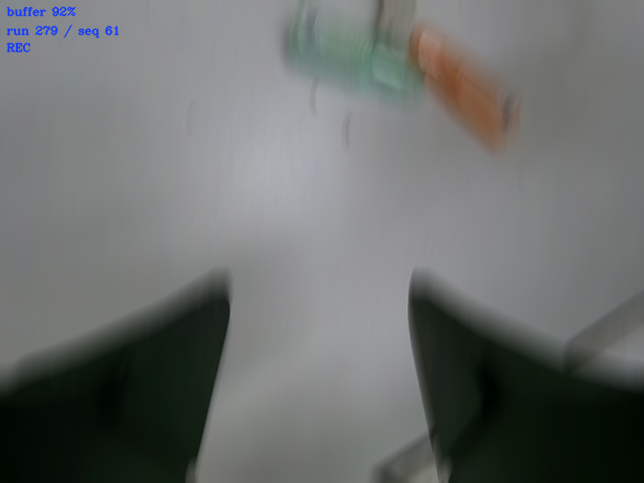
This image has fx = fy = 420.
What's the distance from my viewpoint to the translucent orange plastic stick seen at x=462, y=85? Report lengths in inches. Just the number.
10
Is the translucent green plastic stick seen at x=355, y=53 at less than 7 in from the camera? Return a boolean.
false
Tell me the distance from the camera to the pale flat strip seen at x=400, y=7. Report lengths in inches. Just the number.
10
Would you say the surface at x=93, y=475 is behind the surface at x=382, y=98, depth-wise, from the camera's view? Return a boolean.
false
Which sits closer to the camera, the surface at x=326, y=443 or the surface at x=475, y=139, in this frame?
surface at x=326, y=443
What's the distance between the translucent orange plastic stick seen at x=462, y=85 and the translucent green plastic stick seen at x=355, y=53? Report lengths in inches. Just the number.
3
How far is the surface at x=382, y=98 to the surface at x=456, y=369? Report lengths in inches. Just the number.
8
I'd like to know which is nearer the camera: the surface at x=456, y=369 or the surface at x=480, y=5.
surface at x=456, y=369
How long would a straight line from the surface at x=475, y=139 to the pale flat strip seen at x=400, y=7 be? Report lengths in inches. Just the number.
4
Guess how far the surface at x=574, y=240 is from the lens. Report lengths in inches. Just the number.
11
